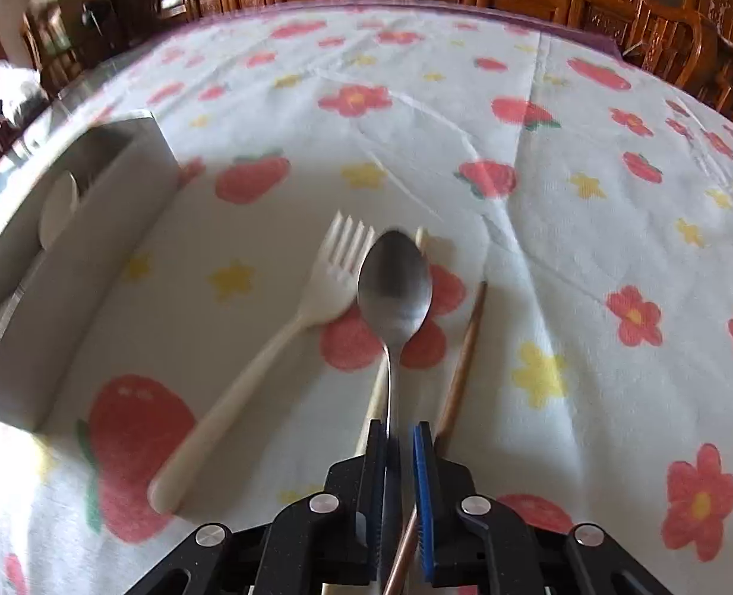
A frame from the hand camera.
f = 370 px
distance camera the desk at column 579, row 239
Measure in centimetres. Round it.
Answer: 17
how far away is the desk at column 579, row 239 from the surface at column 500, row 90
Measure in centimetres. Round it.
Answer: 17
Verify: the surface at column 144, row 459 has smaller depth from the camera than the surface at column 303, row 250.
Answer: yes
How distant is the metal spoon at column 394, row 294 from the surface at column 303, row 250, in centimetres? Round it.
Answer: 6
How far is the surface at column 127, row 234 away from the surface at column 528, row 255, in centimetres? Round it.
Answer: 22
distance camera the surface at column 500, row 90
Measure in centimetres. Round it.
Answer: 25
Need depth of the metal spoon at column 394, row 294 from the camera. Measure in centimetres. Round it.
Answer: 14
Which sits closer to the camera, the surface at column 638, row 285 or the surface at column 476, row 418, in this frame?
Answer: surface at column 476, row 418
